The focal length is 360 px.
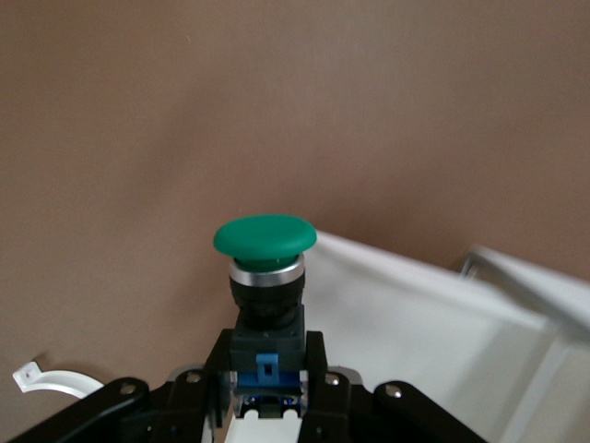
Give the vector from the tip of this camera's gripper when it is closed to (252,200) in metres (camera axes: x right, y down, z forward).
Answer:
(-0.034, -0.082, 0.194)

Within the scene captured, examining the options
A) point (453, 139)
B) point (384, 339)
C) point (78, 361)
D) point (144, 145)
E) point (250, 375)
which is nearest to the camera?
point (250, 375)

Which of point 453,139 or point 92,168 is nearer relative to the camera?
point 453,139

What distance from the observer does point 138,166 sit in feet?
1.175

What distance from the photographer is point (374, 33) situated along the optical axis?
0.317 m

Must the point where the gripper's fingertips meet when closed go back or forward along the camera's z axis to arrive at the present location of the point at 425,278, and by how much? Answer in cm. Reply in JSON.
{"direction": "forward", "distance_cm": 13.3}

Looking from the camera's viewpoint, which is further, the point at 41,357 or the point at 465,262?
the point at 41,357

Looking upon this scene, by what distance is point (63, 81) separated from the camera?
0.344 metres

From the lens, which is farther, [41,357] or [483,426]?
[41,357]

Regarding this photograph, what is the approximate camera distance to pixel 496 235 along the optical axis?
1.141 ft

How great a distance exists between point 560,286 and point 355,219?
198 mm

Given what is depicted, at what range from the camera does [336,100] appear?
331mm

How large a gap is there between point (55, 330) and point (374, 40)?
460 mm

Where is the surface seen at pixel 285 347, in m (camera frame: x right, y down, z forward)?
(-0.004, 0.046, 0.132)

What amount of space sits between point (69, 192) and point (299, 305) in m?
0.333

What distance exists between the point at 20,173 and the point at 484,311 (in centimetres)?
46.9

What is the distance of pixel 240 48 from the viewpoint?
327 mm

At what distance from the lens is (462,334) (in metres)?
0.306

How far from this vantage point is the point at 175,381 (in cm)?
11.6

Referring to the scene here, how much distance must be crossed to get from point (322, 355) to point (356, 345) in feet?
0.616

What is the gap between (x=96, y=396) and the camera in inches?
4.21

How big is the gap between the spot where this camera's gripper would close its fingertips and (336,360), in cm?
16.3

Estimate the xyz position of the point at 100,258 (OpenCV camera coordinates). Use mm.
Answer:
(-212, 39, 383)

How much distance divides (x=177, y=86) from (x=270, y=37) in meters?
0.099

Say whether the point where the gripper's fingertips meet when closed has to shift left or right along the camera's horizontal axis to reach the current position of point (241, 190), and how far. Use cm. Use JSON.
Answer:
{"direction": "left", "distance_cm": 4.4}

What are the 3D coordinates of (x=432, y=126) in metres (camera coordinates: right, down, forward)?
(0.126, -0.089, 0.330)

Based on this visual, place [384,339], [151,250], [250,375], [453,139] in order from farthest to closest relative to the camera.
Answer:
[151,250]
[453,139]
[384,339]
[250,375]
